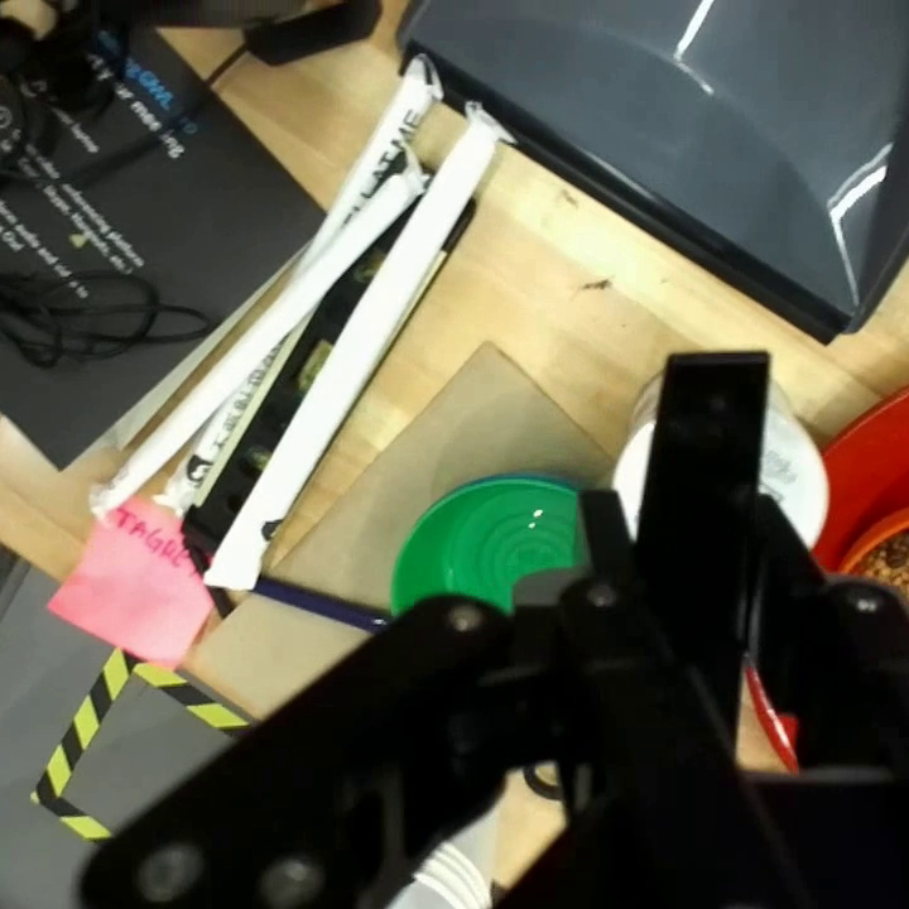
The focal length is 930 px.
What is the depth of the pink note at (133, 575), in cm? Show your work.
True size ≈ 7.5 cm
Opposite edges: (87, 547), (206, 620)
Size in the image = √((206 − 87)² + (620 − 547)²) = 140 px
Distance from the camera = focal length × true size ÷ size in the image = 930 × 7.5 ÷ 140 = 49.8 cm
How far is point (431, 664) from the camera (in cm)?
10.8
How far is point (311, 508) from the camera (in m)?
0.47
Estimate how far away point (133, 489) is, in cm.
45.6
